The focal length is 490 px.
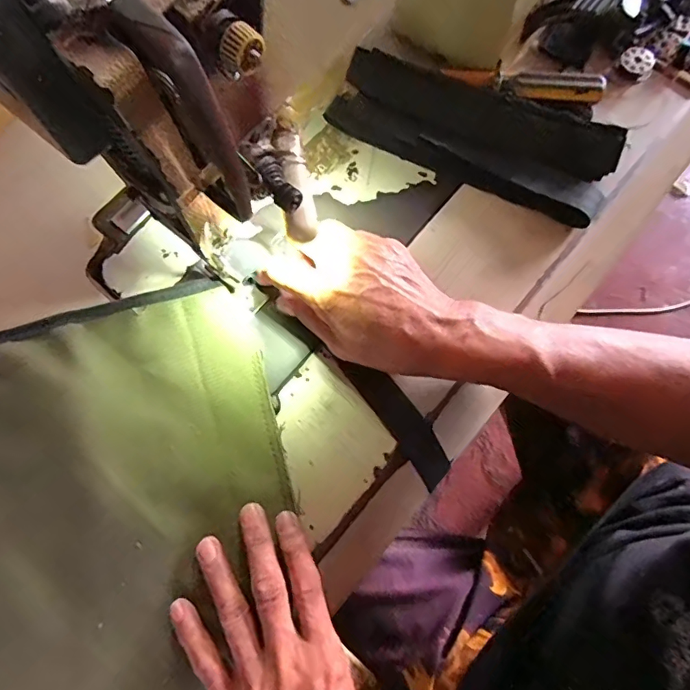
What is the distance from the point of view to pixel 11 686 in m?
0.296

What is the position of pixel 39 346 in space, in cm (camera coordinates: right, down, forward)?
(-21.8, 0.1, 35.2)

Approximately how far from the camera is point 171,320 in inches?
14.25

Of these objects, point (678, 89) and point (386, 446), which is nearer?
point (386, 446)

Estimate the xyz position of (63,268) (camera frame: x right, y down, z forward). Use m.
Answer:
(-0.232, -0.063, 0.405)

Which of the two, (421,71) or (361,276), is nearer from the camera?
(361,276)

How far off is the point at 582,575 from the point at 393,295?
32.9 cm

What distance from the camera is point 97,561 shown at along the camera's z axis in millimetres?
314

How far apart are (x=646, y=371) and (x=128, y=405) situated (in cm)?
33.1

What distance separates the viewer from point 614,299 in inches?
45.61

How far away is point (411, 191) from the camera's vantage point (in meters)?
0.391

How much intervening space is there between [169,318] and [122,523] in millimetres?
143

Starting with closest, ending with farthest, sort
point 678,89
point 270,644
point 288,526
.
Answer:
point 270,644
point 288,526
point 678,89

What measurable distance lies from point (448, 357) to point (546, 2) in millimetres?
309

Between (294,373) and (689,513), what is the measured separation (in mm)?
374

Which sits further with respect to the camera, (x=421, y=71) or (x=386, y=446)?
(x=421, y=71)

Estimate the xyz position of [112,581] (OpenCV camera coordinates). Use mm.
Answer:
(-147, 150, 312)

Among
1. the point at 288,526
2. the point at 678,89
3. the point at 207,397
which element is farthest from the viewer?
the point at 678,89

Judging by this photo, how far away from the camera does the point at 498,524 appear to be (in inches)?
20.15

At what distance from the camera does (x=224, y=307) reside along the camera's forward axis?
1.194 feet

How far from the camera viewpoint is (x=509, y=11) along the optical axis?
0.366 meters

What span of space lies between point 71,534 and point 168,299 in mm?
170

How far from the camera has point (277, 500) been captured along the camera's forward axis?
32.3 centimetres
